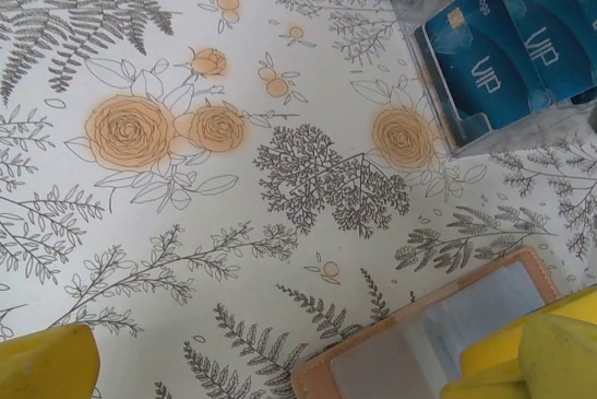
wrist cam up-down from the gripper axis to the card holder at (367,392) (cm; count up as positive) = -9
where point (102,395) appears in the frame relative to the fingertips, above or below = below
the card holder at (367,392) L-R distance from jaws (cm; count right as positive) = 3
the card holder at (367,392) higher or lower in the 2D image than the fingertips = lower
